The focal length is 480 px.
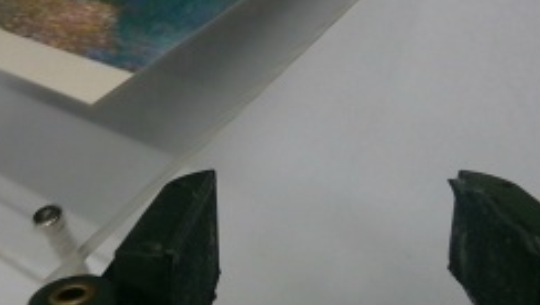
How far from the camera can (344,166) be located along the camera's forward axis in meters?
0.21

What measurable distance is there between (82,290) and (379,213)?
146mm

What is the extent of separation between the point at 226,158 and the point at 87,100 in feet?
0.23

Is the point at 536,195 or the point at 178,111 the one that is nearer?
the point at 536,195

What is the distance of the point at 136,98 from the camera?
0.27 meters

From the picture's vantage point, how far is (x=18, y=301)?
0.646 feet

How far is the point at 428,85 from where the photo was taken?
0.783ft

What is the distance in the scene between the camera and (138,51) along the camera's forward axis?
204 mm

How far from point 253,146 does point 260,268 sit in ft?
0.21

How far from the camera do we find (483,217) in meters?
0.08

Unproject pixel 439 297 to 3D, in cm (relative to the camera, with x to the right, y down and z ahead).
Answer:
(6.2, 5.3, 17.0)

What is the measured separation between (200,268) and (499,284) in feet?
0.17

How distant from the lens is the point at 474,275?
0.09 meters

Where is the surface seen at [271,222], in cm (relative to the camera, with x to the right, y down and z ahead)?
(0.1, 3.0, 20.2)

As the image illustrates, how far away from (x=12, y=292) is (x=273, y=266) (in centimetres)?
10.9

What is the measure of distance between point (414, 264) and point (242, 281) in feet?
0.22

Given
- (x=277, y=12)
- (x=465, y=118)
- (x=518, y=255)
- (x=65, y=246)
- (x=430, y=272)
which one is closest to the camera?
(x=518, y=255)

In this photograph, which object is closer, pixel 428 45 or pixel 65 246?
pixel 65 246

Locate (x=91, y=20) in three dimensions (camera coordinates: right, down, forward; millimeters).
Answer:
(-81, -60, 228)

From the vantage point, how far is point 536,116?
0.21 meters

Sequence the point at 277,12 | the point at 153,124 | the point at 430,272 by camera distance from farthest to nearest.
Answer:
the point at 277,12
the point at 153,124
the point at 430,272

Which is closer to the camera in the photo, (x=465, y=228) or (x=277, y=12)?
(x=465, y=228)

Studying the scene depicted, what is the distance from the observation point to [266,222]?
0.20 metres
